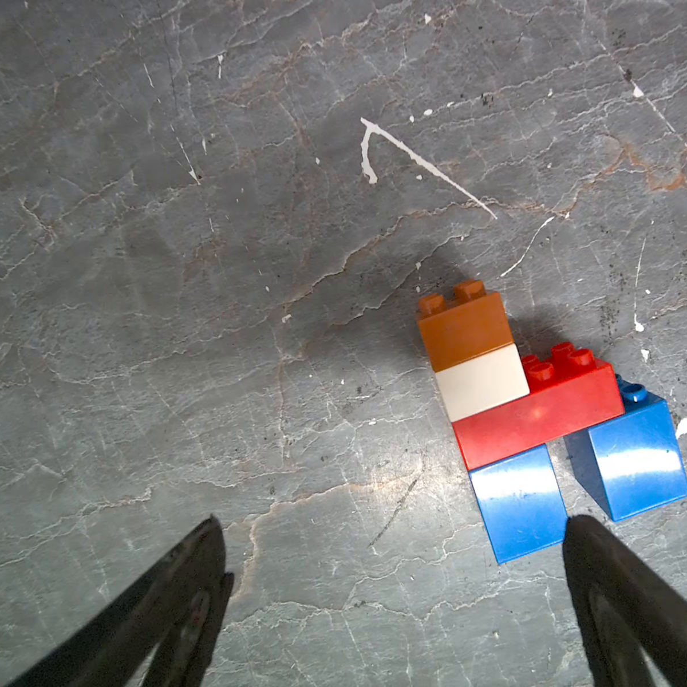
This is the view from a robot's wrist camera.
the brown lego brick seen at (463, 325) left/right of gripper: right
end effector lateral offset to the red bar seen at (573, 399): right by 6.4 centimeters
tool tip to the red bar seen at (573, 399) along axis: 5.5 centimeters
tool tip to the brown lego brick seen at (463, 325) along axis: 6.3 centimeters
